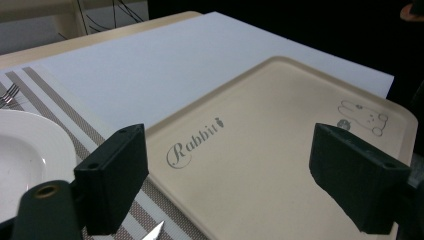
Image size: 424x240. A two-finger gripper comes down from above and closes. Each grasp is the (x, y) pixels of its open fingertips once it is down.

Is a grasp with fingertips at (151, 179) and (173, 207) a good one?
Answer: No

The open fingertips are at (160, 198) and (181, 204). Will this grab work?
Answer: No

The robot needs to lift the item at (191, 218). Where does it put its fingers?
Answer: [[161, 211], [181, 193]]

